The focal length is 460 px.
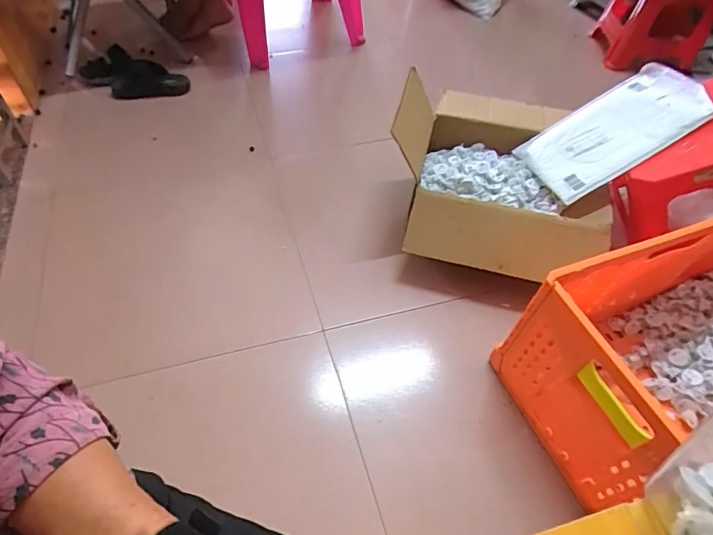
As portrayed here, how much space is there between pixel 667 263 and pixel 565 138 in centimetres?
36.1

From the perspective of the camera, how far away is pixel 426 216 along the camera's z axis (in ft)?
3.40

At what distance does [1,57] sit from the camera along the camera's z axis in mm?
1397

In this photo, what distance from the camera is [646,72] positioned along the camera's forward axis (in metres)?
1.11

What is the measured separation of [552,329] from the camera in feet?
2.48

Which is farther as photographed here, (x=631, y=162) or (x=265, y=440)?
(x=631, y=162)

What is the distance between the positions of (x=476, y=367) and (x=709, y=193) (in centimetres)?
74.7

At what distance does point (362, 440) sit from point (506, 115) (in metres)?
0.90

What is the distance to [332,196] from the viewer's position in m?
1.39

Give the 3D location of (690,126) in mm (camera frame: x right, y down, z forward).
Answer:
(661, -281, 963)

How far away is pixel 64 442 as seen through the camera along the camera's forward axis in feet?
0.96

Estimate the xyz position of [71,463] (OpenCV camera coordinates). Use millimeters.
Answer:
(-187, 129, 288)

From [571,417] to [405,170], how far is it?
0.79 metres

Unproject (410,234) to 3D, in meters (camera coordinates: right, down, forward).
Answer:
(0.119, -0.074, 1.040)

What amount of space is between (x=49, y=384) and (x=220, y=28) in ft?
5.30

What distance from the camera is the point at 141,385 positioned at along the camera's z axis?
0.89 metres

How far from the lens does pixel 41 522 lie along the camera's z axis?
274mm

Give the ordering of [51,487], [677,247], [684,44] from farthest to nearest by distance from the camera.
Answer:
[684,44]
[677,247]
[51,487]

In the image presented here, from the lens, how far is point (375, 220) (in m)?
1.37

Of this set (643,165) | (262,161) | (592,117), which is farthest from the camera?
(262,161)

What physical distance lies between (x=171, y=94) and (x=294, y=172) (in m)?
0.58

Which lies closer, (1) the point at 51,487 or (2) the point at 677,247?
(1) the point at 51,487

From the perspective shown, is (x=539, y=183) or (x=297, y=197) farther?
(x=297, y=197)
